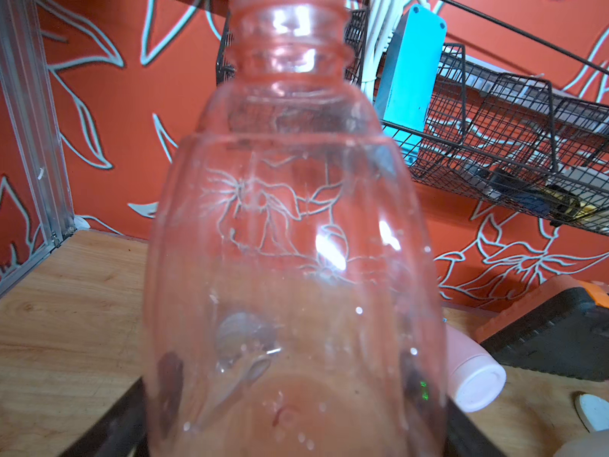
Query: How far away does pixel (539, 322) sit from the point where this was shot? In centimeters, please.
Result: 41
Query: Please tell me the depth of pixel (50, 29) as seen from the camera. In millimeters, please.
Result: 313
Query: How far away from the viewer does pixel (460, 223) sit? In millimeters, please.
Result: 510
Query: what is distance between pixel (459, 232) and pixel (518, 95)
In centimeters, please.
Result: 24
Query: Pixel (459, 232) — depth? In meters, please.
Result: 0.52
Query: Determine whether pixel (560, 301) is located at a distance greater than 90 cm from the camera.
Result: no
